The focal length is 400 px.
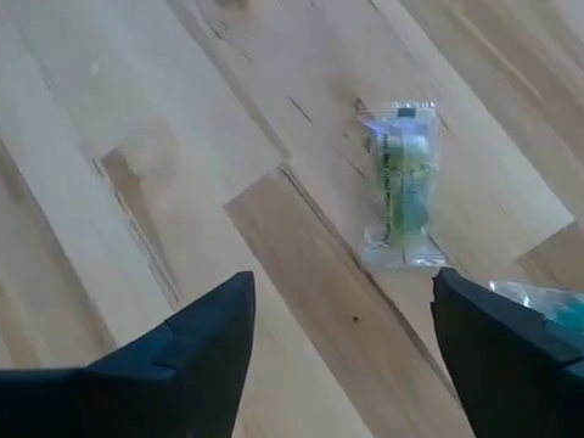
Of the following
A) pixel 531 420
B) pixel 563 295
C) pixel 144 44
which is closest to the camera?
pixel 531 420

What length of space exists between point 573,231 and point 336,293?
111mm

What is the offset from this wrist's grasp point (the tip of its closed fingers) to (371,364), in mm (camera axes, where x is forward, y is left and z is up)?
(76, -22, -50)

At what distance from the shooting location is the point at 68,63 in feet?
0.756

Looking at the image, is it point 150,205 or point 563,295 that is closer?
point 563,295

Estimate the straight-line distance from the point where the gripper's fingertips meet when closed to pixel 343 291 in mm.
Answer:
83

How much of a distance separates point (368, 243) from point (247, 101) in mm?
96

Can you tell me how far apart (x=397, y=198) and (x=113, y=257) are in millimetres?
152

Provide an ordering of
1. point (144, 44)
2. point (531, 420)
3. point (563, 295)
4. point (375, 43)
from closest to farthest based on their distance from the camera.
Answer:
point (531, 420) → point (563, 295) → point (375, 43) → point (144, 44)

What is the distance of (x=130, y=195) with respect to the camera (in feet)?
0.710

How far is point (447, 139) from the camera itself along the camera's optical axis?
185 mm

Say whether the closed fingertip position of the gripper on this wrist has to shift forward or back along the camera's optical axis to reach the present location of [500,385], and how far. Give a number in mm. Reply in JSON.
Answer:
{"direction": "back", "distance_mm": 38}

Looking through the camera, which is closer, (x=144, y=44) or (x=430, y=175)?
(x=430, y=175)

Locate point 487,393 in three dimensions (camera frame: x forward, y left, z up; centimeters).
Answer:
(7.5, -3.8, -3.4)

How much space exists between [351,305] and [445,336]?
3.83 inches

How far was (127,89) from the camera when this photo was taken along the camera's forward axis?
222mm

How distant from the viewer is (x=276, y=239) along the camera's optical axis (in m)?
0.198

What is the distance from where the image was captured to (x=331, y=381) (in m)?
0.188

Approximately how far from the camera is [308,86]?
200 mm

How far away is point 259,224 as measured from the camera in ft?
0.658

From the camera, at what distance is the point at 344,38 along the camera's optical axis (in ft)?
0.650

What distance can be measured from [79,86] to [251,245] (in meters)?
0.136

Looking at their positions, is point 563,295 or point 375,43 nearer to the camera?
point 563,295

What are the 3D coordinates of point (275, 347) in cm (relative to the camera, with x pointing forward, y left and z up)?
(19.5, 0.8, -6.3)

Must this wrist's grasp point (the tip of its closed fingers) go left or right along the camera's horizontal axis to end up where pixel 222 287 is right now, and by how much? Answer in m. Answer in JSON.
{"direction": "left", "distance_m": 0.032}

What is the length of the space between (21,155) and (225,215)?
13.0 centimetres

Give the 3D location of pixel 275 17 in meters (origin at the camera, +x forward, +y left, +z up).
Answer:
(0.207, 0.008, 0.105)
